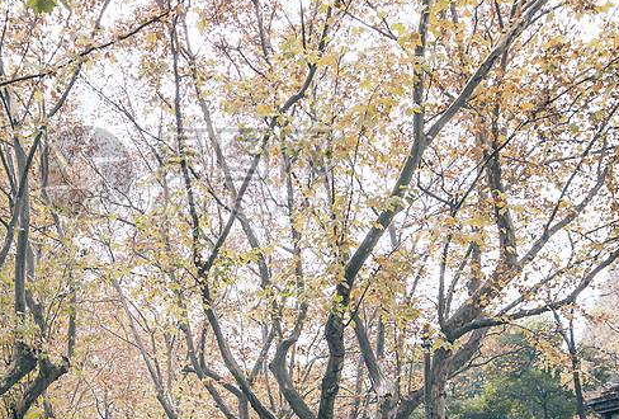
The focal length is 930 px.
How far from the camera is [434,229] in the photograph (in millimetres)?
16898

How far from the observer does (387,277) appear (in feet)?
54.8

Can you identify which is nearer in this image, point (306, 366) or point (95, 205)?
point (95, 205)

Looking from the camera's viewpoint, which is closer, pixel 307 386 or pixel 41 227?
pixel 41 227

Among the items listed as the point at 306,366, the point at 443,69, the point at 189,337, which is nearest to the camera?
the point at 443,69

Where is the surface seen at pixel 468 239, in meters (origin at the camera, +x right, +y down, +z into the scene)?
(2.45, 0.45, 15.16)

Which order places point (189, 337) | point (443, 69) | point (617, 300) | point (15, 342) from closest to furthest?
1. point (443, 69)
2. point (15, 342)
3. point (189, 337)
4. point (617, 300)

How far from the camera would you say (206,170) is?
65.1ft

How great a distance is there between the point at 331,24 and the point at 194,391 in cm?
2784

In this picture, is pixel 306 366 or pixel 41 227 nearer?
pixel 41 227

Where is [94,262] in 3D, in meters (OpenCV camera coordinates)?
(-4.68, 1.14, 19.90)

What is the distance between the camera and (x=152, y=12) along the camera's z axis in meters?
16.6

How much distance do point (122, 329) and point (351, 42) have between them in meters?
24.7

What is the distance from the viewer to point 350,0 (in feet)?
47.3

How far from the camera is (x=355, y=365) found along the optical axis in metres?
37.2

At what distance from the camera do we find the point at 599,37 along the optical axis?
50.7ft

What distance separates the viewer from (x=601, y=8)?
1416cm

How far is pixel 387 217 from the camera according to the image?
14172 millimetres

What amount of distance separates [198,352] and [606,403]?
34.1 ft

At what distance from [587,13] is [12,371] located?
1373 cm

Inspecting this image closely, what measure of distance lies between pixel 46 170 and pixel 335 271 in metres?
6.77

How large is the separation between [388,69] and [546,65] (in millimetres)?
2508

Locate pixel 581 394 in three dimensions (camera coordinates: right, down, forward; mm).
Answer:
(10024, 6873, 36955)
